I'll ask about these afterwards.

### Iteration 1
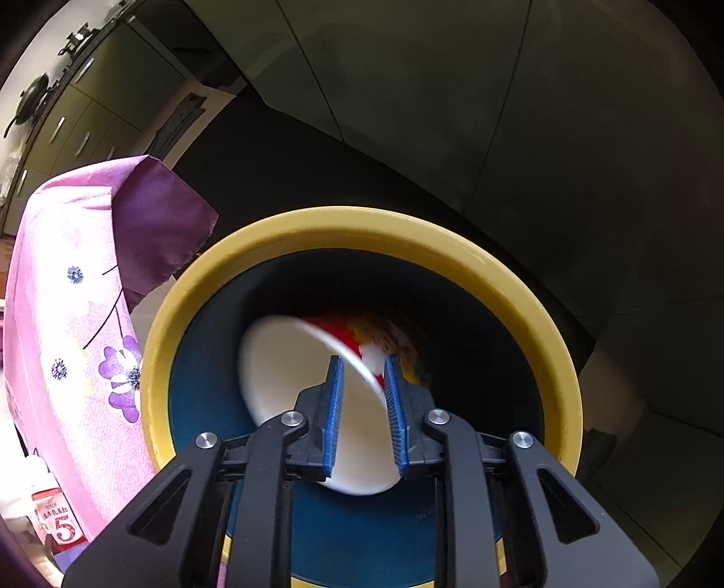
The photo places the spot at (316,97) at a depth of 579 millimeters.
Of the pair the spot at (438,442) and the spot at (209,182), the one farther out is the spot at (209,182).
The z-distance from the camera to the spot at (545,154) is 281 millimeters.

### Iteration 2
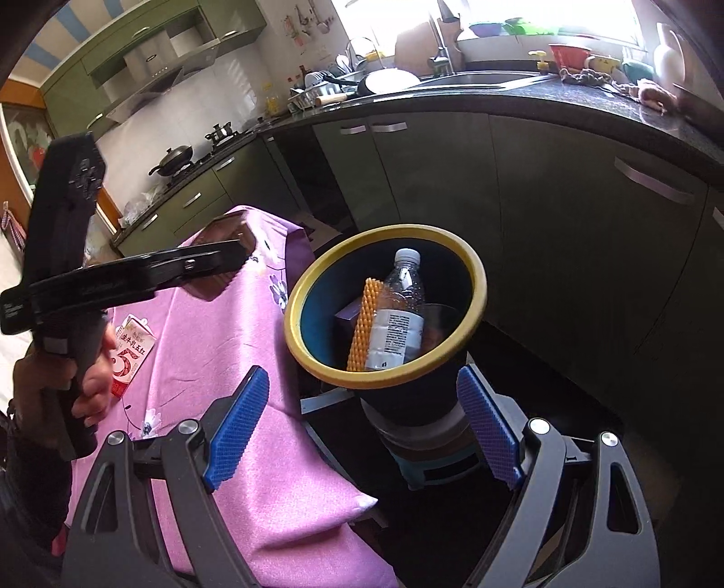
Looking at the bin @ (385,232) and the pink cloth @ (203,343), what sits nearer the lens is the pink cloth.
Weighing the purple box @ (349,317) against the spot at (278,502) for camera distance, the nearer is the spot at (278,502).

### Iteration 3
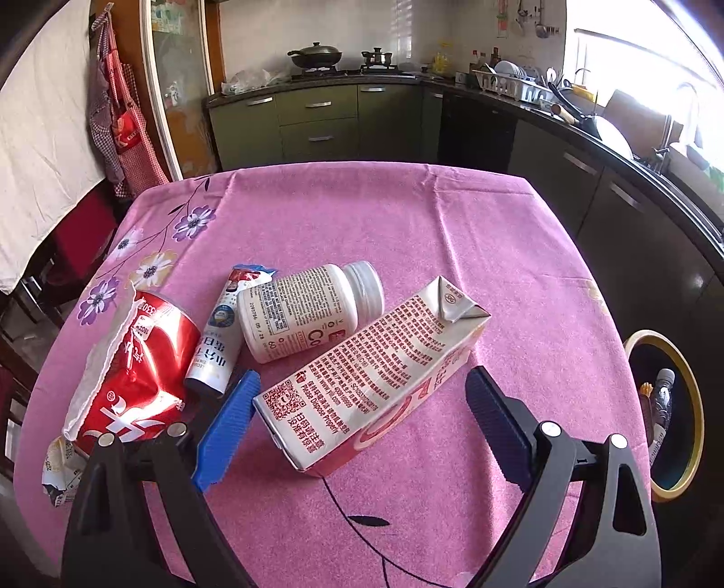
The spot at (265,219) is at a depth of 292 millimeters.
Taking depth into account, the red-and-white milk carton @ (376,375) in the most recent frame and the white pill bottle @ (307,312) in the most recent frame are 58 millimeters apart.
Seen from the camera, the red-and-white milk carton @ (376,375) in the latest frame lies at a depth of 113 millimeters.

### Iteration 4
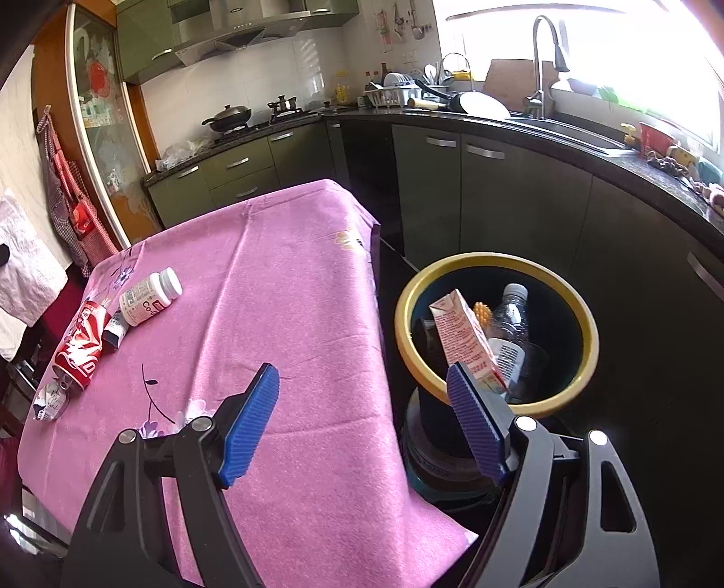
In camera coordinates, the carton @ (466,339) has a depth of 252 millimeters.
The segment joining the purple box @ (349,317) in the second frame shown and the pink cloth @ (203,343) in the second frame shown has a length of 195 millimeters.
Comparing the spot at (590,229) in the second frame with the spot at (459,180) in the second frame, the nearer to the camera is the spot at (590,229) in the second frame.
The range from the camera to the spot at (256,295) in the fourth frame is 285 millimeters.
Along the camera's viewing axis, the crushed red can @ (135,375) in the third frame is 107 millimeters out.
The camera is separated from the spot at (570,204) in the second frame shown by 361 millimeters.
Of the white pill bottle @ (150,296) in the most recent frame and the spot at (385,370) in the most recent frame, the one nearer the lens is the spot at (385,370) in the most recent frame.
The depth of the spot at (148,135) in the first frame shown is 1088 millimeters.
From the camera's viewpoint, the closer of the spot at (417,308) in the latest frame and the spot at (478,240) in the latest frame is the spot at (417,308) in the latest frame.
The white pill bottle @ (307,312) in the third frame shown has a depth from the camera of 152 millimeters.
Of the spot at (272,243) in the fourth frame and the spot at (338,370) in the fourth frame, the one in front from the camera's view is the spot at (338,370) in the fourth frame.
